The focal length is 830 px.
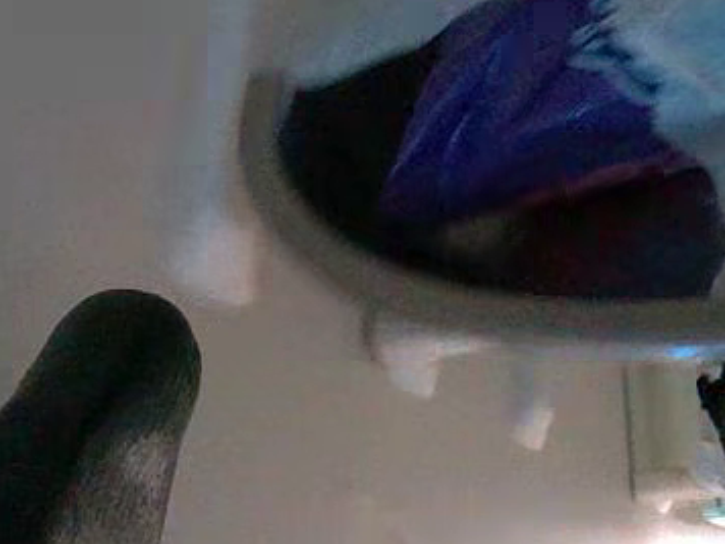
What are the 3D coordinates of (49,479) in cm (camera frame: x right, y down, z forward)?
(-2.5, 1.7, 6.6)

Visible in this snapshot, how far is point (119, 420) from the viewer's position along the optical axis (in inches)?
3.01

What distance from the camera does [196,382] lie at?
0.325 ft

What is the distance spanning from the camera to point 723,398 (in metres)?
0.092

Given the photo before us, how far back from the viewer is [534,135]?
100 mm

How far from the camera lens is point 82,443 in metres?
0.070

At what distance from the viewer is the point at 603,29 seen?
0.097m

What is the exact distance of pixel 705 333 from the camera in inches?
2.99

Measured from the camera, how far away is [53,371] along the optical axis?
79 millimetres

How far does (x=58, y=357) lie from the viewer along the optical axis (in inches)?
3.22
